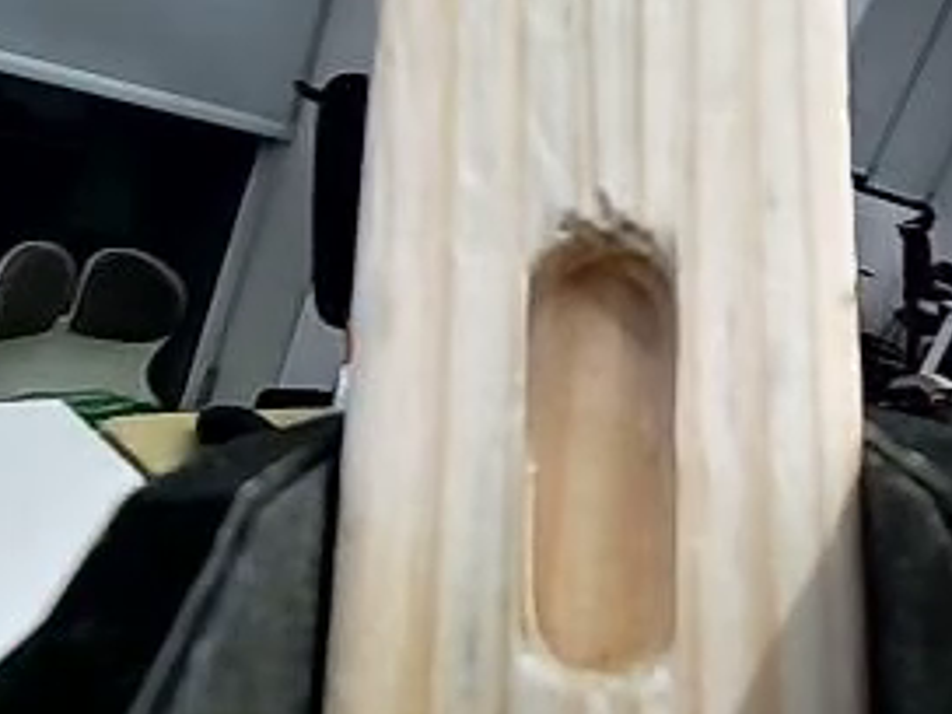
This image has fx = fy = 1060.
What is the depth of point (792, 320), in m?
0.09
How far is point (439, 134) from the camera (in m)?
0.09
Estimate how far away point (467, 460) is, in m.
0.08
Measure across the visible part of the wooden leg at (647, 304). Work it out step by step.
Actual size ≈ 4.0 cm
Opposite edges: (358, 304), (852, 304)
Apparent size = 852 - 358 = 494 px
